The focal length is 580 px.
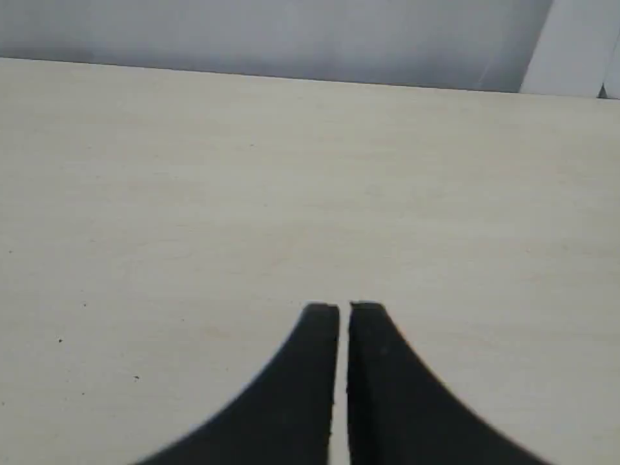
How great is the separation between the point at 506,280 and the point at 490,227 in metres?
0.068

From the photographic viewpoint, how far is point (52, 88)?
0.621 m

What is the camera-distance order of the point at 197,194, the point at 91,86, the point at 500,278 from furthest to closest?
the point at 91,86 → the point at 197,194 → the point at 500,278

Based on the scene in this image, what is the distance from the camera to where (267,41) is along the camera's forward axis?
0.705 m

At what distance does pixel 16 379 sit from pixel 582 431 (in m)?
0.307

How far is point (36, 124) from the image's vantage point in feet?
1.816

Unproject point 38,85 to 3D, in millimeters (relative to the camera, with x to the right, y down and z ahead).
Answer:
(-288, -157, 628)

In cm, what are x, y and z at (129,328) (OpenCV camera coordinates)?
(-10.8, 5.7, 35.4)

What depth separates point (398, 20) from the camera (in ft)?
2.281

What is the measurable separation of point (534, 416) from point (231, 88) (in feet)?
1.596

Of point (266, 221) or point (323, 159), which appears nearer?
point (266, 221)

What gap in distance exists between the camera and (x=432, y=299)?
0.395 meters

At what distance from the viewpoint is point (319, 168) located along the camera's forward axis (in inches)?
20.88

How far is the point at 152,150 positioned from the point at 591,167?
43.1cm

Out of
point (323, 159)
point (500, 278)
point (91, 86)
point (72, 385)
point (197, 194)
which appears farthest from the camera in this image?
point (91, 86)

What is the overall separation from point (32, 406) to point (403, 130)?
1.430 ft

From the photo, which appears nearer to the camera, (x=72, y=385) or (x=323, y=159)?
(x=72, y=385)

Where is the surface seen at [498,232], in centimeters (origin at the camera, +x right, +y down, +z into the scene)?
(15.5, 0.0, 46.9)

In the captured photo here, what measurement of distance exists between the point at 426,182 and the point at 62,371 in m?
0.335

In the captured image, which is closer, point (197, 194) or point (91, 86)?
point (197, 194)

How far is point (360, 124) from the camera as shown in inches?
24.25

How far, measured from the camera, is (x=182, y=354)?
0.340m

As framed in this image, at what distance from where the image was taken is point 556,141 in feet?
2.036
